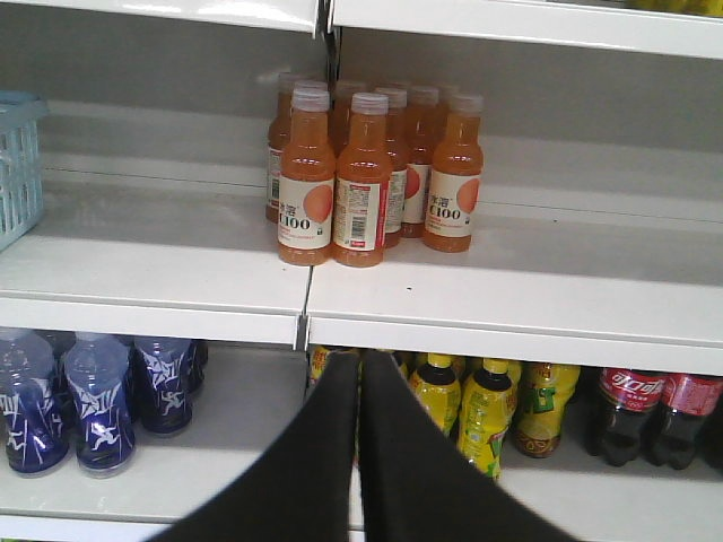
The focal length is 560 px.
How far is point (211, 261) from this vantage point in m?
0.65

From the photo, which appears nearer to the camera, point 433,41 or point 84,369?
point 84,369

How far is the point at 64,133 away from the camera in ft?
2.70

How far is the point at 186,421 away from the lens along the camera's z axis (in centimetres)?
80.5

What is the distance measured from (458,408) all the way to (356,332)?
224 millimetres

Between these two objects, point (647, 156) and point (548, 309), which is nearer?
point (548, 309)

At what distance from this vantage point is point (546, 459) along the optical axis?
0.81 meters

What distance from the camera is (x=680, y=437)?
783mm

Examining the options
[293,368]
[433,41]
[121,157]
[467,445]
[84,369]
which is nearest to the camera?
[84,369]

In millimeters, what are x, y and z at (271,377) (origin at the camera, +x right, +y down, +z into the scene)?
(-146, 206, 927)

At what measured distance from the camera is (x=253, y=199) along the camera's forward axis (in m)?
0.84

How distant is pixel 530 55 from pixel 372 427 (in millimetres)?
793

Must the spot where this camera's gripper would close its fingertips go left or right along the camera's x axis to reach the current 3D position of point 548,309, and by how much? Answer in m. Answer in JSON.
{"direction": "right", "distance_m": 0.204}

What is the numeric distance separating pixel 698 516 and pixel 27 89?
3.567 feet

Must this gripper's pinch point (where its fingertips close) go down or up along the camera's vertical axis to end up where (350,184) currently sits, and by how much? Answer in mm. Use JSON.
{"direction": "up", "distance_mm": 107}

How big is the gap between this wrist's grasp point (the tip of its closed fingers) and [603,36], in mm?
424

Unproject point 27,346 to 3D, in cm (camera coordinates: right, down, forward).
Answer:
(-38.5, 10.8, 65.6)

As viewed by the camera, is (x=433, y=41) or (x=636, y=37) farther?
(x=433, y=41)

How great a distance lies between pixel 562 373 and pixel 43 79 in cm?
82.0

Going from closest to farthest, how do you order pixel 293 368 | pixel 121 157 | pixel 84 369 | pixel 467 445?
pixel 84 369, pixel 467 445, pixel 121 157, pixel 293 368

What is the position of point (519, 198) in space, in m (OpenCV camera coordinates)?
(0.245, -0.085, 0.867)

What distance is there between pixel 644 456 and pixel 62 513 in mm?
782

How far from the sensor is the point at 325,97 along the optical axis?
1.964 ft

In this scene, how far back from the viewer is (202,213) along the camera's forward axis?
2.538 feet

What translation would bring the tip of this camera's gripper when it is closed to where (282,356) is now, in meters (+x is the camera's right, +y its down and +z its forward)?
(-0.135, 0.150, 0.858)

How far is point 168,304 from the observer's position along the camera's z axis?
555mm

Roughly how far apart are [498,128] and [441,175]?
0.619 feet
